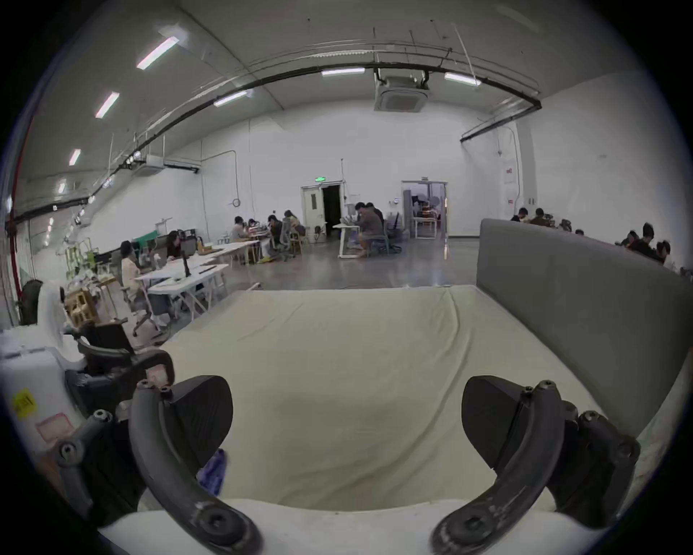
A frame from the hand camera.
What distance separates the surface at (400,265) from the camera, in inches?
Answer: 158.0 in
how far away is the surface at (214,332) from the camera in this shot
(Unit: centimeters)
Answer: 98.8 cm
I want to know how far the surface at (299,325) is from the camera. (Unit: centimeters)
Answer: 104.5 cm
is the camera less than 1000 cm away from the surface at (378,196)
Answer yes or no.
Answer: yes
